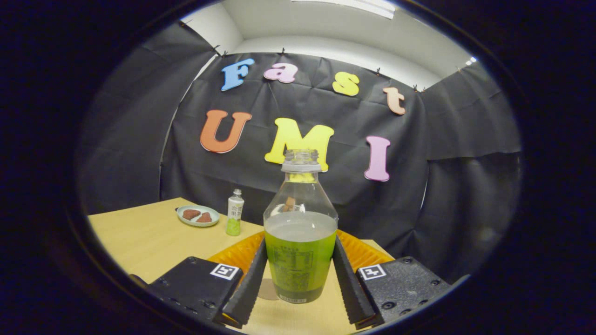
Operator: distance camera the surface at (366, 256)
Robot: In this image, the depth of the surface at (366, 256) is roughly 87 millimeters.
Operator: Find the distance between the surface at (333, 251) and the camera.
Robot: In camera coordinates, the surface at (333, 251) has a depth of 118 millimeters.
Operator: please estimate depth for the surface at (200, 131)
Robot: From the viewpoint of this photo, the surface at (200, 131) is 756 millimeters away.
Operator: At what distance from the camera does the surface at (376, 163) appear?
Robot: By my estimate, the surface at (376, 163) is 786 millimeters from the camera.
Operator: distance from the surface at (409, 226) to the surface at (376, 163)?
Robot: The surface at (409, 226) and the surface at (376, 163) are 562 millimeters apart.
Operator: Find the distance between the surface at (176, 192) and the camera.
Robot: From the lens, the surface at (176, 192) is about 730 millimeters away.
